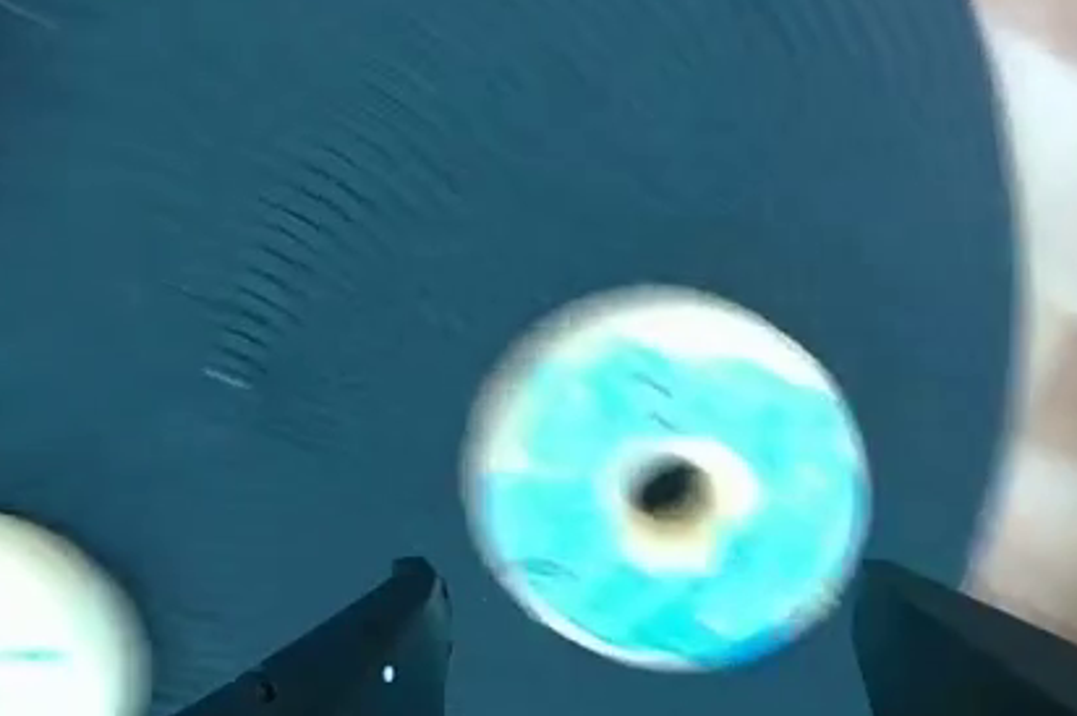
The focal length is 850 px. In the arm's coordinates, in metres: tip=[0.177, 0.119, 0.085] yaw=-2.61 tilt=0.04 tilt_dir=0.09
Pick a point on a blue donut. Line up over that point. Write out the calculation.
Blue donut: at (667, 482)
Spot straight below the gripper: (632, 424)
Offset right in the picture: about 0.008 m
Offset up in the picture: about -0.015 m
Picture right, in the arm's axes = (cos(yaw), sin(yaw)) = (cos(-2.61), sin(-2.61)) = (-0.862, -0.507)
Picture up, in the arm's axes = (-sin(yaw), cos(yaw)) = (0.507, -0.862)
Move = offset right * picture right + offset up * picture up = 0.008 * (-0.862, -0.507) + (-0.015) * (0.507, -0.862) = (-0.015, 0.009) m
New position = tip + move = (0.177, 0.119) + (-0.015, 0.009) = (0.162, 0.128) m
Length of the move = sqrt((-0.015)^2 + 0.009^2) = 0.017 m
Lined up before moving (within 0.02 m)? 0.017 < 0.02, so yes
